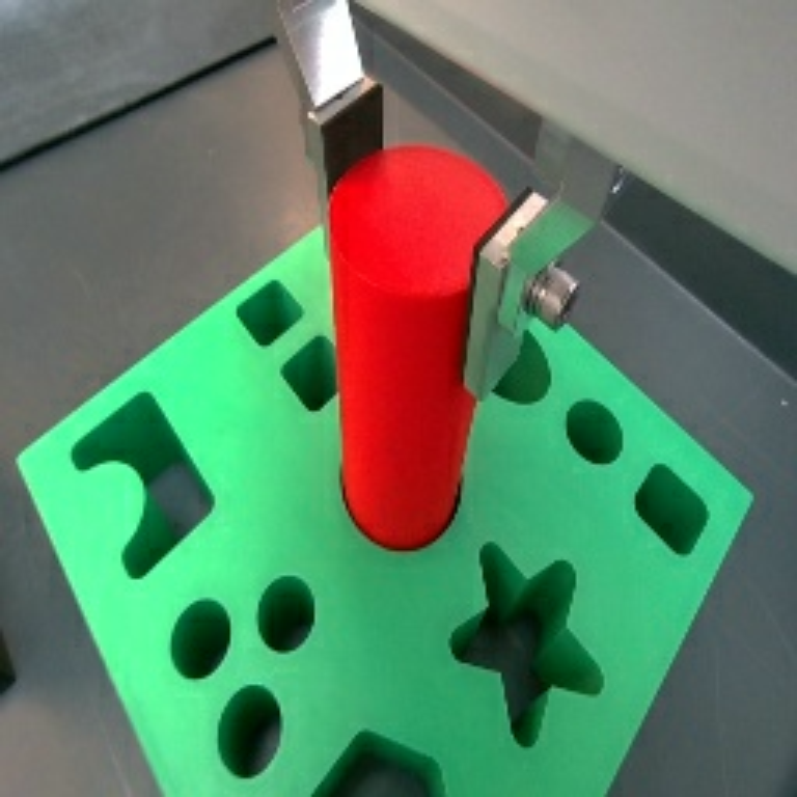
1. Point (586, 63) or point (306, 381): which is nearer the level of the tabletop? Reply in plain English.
It's point (306, 381).
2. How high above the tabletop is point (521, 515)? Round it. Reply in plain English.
It's 0.05m up.
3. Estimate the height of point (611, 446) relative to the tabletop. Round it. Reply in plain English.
It's 0.04m up.
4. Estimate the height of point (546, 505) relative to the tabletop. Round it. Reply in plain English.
Its height is 0.05m.
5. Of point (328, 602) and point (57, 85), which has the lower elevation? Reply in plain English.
It's point (57, 85).
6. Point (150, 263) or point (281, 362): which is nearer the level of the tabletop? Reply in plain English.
Point (150, 263) is lower.
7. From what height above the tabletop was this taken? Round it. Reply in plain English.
The camera is at 0.23m.
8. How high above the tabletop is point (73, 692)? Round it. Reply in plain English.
It's 0.00m up.
